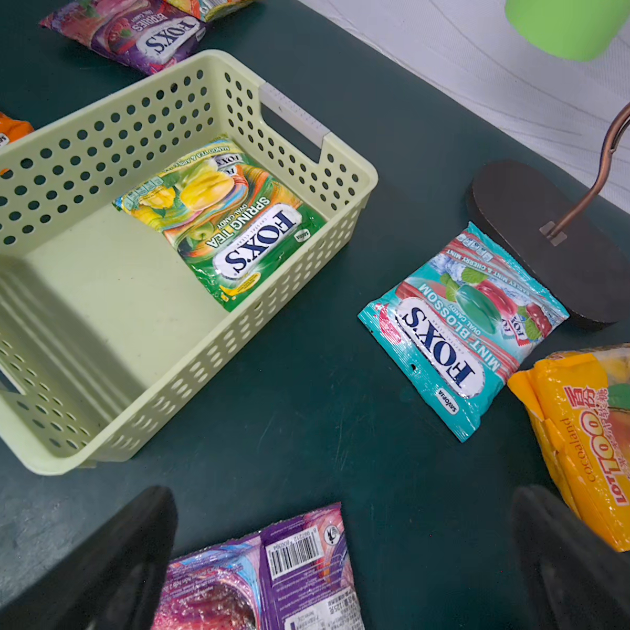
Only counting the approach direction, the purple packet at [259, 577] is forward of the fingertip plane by 6.9 cm.
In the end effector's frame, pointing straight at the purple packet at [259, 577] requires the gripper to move down.
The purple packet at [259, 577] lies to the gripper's left.
